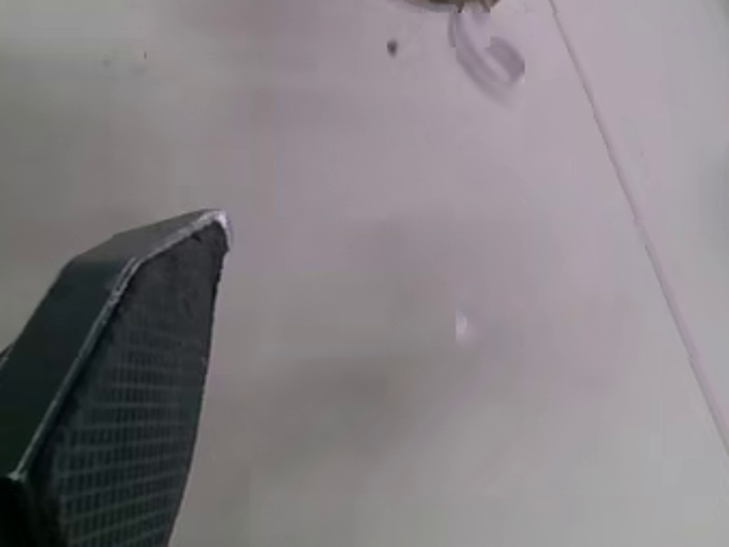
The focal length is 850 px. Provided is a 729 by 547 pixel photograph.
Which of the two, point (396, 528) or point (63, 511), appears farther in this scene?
point (396, 528)

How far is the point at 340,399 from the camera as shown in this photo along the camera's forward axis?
0.522 feet

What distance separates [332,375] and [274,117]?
0.183ft

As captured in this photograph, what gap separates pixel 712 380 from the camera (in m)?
0.265

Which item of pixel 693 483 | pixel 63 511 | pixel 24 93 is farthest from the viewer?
pixel 693 483

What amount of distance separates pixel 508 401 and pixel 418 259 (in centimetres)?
3.8

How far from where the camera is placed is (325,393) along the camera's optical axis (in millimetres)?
157

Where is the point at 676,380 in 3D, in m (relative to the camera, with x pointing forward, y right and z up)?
(0.251, 0.092, -0.031)

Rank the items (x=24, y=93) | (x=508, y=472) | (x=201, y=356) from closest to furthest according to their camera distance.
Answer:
(x=201, y=356), (x=24, y=93), (x=508, y=472)

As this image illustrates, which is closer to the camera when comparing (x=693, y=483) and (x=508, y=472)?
(x=508, y=472)

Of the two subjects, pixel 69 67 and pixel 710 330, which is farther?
pixel 710 330

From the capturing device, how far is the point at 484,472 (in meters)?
0.180

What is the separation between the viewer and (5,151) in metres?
0.133

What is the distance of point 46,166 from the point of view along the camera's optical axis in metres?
0.137

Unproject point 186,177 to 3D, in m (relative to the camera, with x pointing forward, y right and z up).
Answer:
(0.155, -0.033, 0.018)

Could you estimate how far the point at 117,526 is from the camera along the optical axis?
7.0cm

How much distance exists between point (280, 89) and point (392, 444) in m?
0.077

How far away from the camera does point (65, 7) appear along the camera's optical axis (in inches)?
6.01

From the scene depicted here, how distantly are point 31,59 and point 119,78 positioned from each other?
1.6 centimetres

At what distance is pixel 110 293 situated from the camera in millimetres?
73

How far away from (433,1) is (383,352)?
0.270 ft

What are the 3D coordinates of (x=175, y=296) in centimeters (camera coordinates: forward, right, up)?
(8.7, -1.9, -0.2)

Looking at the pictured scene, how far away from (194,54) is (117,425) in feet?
0.374
